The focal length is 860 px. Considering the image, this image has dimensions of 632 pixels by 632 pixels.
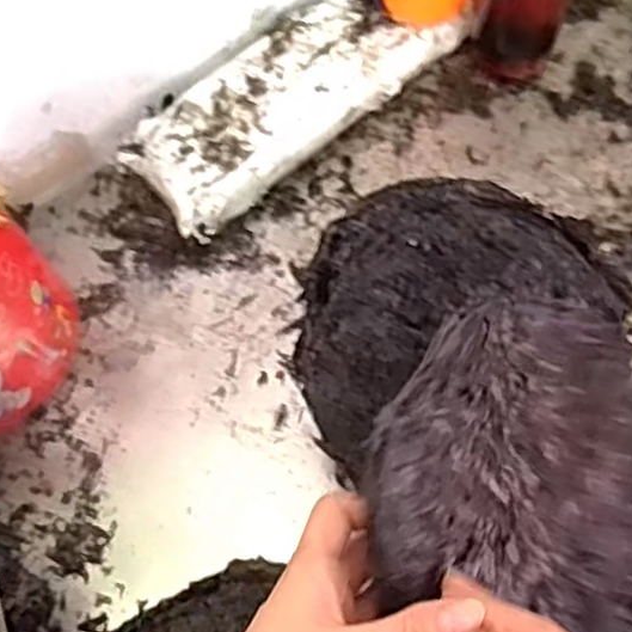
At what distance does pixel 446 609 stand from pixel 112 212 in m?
0.536

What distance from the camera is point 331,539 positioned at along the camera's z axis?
1.173 feet

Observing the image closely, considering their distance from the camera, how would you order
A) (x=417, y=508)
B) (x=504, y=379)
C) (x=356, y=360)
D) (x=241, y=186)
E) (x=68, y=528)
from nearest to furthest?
(x=417, y=508) → (x=504, y=379) → (x=356, y=360) → (x=68, y=528) → (x=241, y=186)

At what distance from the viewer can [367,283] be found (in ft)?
1.873

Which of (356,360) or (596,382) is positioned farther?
(356,360)

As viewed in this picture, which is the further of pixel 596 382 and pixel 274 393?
pixel 274 393

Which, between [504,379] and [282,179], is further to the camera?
[282,179]

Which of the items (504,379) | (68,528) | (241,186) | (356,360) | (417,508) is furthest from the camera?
(241,186)

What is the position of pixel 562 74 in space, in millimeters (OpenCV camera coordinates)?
(218, -212, 770)

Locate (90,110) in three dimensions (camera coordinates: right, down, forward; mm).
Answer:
(-182, -166, 738)

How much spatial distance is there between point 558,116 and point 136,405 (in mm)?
433

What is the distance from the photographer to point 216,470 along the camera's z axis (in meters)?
0.654

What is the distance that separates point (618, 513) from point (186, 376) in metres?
0.372

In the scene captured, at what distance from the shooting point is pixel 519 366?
0.393 metres

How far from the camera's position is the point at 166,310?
0.714 metres

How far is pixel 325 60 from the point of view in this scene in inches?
29.52

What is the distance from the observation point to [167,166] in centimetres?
72.8

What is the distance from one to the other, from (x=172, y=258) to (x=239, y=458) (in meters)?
0.181

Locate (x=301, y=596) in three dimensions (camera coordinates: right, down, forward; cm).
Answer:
(-0.6, 10.9, 32.9)

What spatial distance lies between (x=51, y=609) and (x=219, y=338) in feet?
0.778

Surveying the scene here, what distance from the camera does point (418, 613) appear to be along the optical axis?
12.27 inches

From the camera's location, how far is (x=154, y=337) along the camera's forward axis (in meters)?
0.704

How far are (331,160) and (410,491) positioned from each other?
0.460 meters
